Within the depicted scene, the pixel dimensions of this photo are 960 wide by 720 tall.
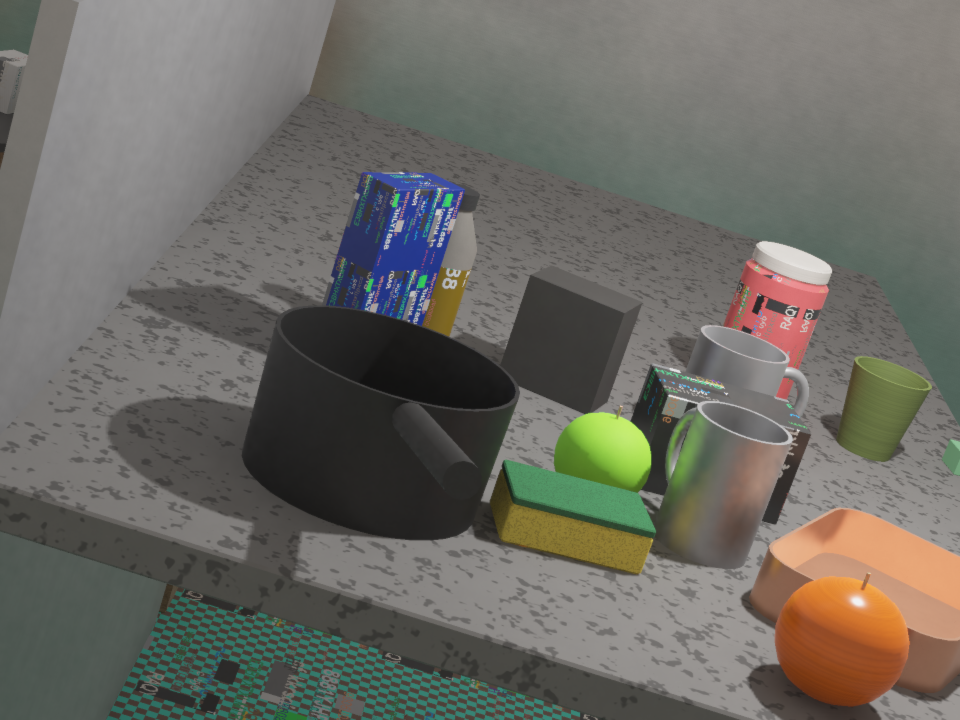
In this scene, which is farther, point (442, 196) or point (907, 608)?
point (442, 196)

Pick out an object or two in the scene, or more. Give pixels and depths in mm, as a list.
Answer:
- mug [719,482]: 1364 mm

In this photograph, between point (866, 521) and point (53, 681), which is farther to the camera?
point (53, 681)

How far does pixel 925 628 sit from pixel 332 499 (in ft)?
1.48

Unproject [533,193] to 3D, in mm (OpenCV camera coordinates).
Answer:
(66, -204, 2381)

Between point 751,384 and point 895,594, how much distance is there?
0.763ft

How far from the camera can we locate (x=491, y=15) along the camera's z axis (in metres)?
3.72

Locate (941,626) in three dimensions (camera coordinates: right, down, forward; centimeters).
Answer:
(33.4, 19.3, 140.5)

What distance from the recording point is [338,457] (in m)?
1.23

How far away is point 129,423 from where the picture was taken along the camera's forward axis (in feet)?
4.26

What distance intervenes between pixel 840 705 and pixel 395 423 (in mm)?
328

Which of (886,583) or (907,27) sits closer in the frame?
(886,583)

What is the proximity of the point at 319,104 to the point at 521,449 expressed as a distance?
1096 millimetres

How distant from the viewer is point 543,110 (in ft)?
12.41

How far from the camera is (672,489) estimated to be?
4.568 ft

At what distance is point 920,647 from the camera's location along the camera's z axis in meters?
1.27

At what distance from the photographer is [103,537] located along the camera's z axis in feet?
3.79

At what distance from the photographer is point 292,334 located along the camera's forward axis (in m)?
1.33
